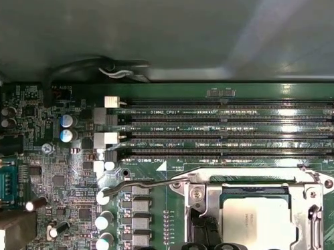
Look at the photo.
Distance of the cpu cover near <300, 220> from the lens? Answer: 0.152 meters or so.
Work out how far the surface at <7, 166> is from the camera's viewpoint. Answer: Somewhere near 0.172 meters.
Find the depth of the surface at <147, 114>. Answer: Around 0.165 meters.
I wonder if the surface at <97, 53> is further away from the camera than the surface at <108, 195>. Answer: No.
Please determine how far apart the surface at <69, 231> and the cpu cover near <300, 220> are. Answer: Roughly 0.142 meters in a straight line.
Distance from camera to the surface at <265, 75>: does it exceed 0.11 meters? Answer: Yes.
